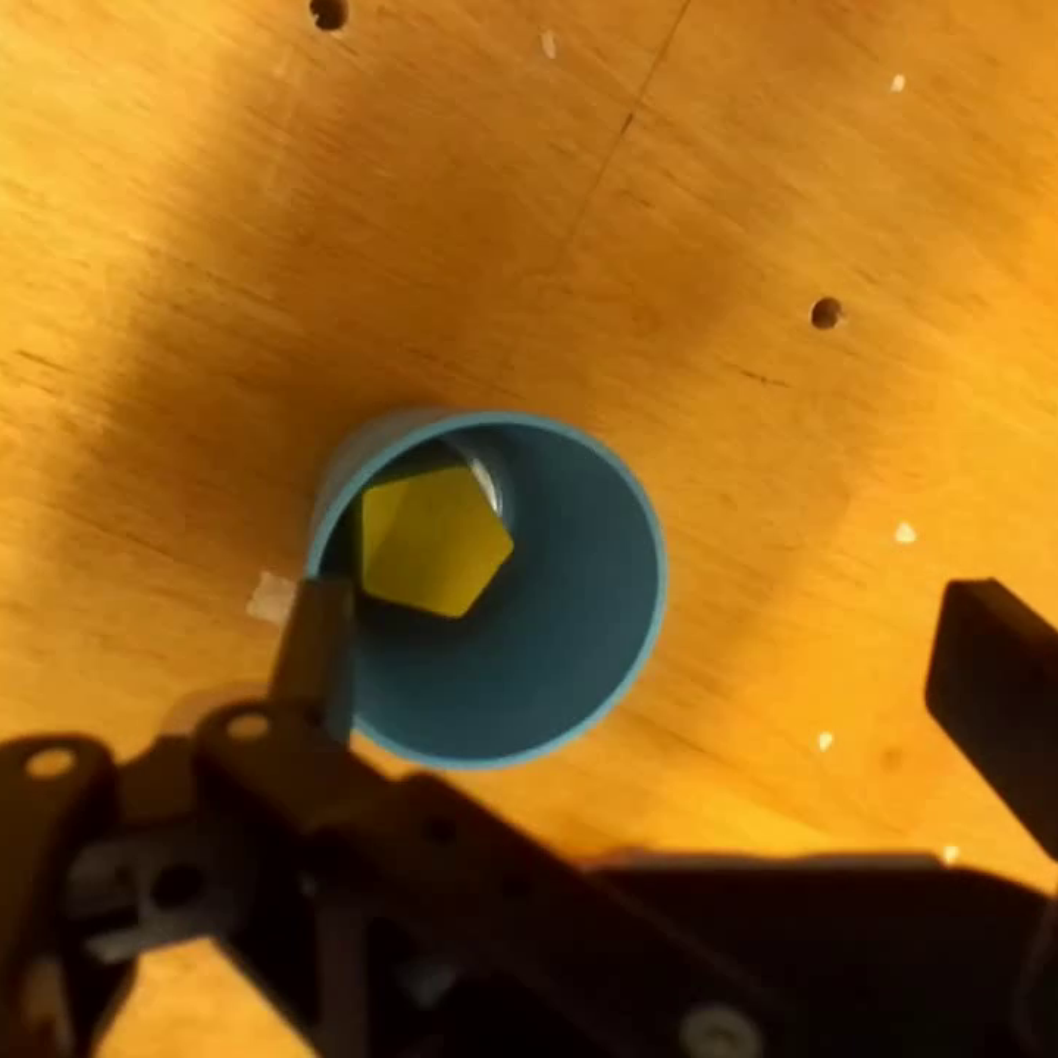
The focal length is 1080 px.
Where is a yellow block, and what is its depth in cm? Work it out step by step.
Position in the image: (435, 541)
Opposite edges: (433, 470), (438, 615)
Apparent size = sqrt((438 - 433)^2 + (615 - 470)^2) = 145 px
Physical size: about 3.7 cm
Depth = focal length * physical size / apparent size = 1080 * 3.7 / 145 = 27.6 cm
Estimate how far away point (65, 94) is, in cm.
26.8
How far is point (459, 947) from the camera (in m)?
0.080
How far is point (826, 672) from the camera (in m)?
0.353
